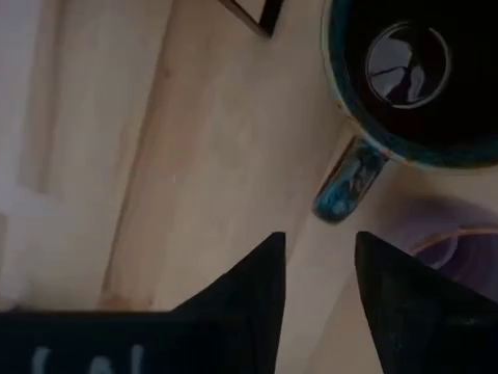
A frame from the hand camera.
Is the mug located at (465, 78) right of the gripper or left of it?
Right
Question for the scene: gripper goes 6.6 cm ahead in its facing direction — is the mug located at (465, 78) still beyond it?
Yes
